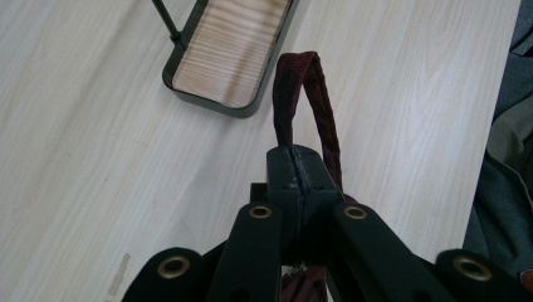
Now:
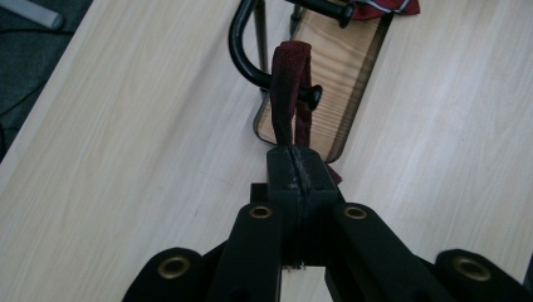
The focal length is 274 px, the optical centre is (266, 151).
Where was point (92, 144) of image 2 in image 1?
out of view
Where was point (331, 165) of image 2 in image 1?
[253, 117]
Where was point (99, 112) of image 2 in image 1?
[6, 79]
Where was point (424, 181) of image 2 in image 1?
[354, 128]
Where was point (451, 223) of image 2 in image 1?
[386, 171]
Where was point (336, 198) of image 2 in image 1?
on the gripper
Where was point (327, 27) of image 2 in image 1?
out of view
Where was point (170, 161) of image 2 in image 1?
[81, 125]
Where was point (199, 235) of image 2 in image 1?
[109, 202]
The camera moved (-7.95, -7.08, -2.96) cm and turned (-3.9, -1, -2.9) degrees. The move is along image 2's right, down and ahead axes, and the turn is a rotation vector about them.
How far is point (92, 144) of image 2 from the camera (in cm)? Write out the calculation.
In image 1: out of view, so can't triangulate
Estimated depth ≈ 33.6 cm
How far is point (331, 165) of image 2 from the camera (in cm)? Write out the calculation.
In image 1: (253, 117)
Lens distortion: small
Corrected for the turn = (253, 117) rotated by (3.9, 1, 2.9) degrees = (260, 97)
Shift in x = 260 - 331 = -71 px
Pixels from centre = 260 - 266 = -6 px
Depth = (focal length · move right - pixels from centre · move ahead) / shift = (274 · (-7.95) - (-6) · (-2.96)) / (-71) = (-2178.3 - 17.76) / (-71) = -2196.06 / (-71) = 30.9 cm
